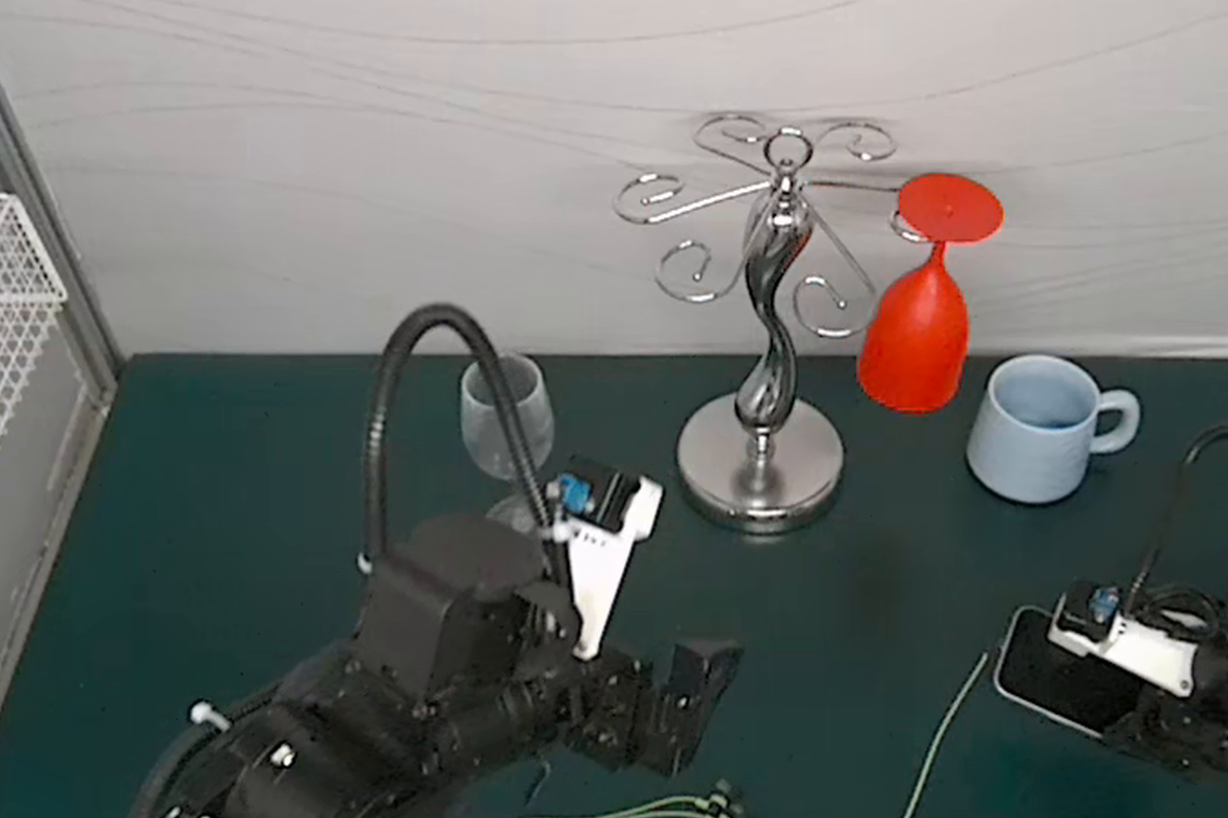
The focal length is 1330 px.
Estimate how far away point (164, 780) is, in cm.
51.7
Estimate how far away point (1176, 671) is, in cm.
84.0
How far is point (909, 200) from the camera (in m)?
0.93
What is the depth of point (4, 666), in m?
1.02
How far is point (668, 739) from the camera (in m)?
0.65
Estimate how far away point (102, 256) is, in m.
1.16
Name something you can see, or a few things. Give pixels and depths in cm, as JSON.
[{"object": "chrome glass holder stand", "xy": [769, 463], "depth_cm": 115.8}, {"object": "red plastic goblet", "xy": [916, 327], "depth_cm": 99.3}]
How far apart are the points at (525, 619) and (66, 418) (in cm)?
84.1
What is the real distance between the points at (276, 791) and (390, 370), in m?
0.17
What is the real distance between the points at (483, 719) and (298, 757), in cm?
9.1
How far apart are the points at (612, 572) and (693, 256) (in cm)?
33.5
